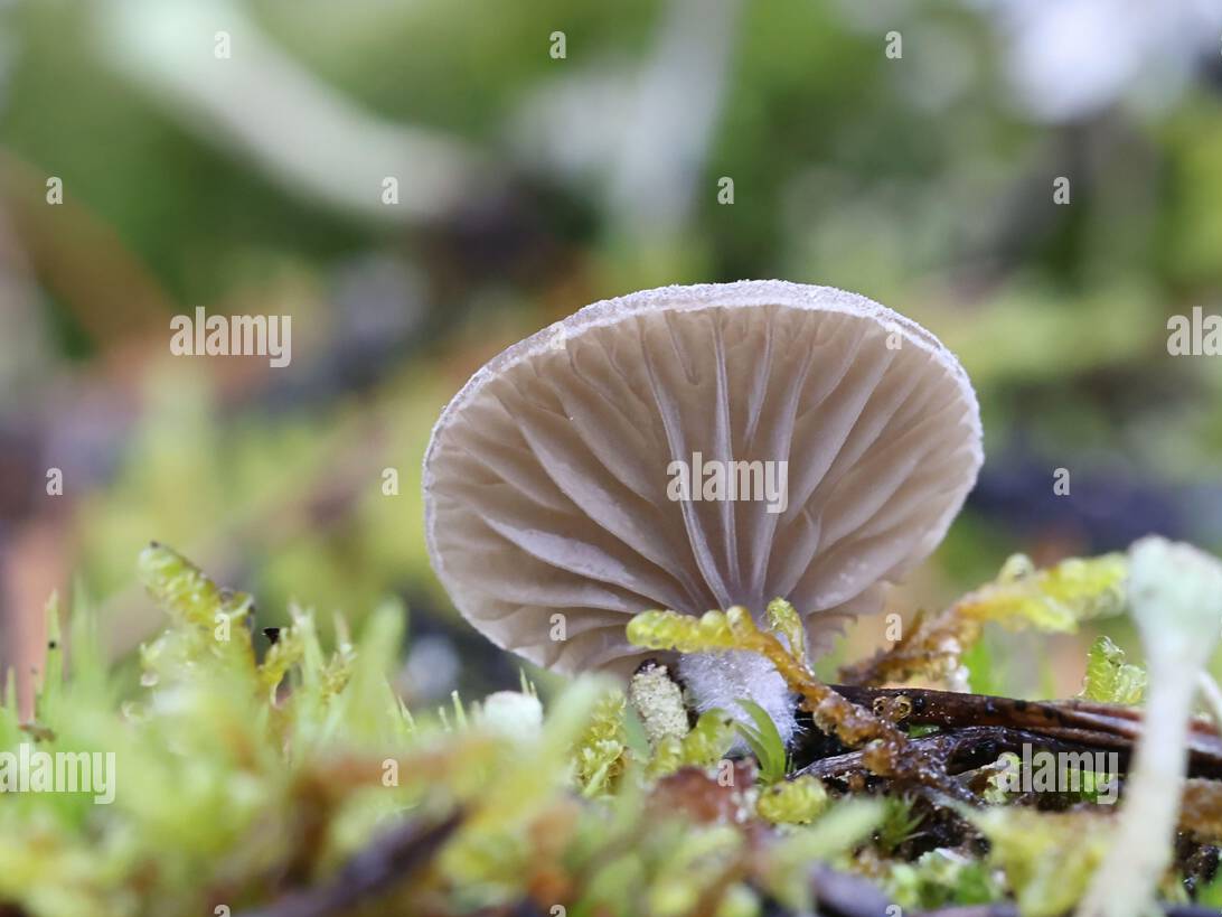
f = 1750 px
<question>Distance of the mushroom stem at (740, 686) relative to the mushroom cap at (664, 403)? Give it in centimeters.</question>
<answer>0.9 cm</answer>
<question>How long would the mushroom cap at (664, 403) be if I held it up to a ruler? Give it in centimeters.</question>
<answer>1.7 cm</answer>
